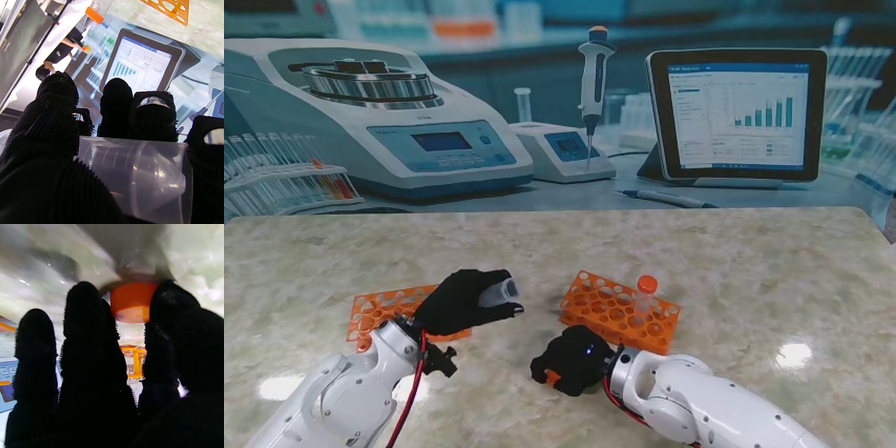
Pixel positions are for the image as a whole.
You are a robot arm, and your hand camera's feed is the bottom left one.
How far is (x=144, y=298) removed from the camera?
9.0cm

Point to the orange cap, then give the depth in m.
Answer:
(131, 301), 0.091 m

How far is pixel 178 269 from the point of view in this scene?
80 millimetres

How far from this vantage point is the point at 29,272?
8.0cm

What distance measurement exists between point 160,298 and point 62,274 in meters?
0.049

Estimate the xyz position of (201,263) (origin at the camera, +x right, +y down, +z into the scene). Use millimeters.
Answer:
(40, -32, 75)

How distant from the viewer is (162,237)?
0.199 feet

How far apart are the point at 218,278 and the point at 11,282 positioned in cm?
10.7

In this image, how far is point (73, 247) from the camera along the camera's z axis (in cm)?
6.5

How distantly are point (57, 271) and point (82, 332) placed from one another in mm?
31

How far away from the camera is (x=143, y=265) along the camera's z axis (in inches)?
3.00

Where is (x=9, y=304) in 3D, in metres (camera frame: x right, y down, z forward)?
(-0.069, -0.021, 0.114)

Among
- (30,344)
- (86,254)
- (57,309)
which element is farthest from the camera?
(57,309)

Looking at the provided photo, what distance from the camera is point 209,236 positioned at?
0.198 feet

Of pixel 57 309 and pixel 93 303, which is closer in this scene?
pixel 93 303

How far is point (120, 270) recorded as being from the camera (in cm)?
8.0

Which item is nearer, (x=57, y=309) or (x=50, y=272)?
(x=50, y=272)

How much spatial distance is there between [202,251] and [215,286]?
37 mm
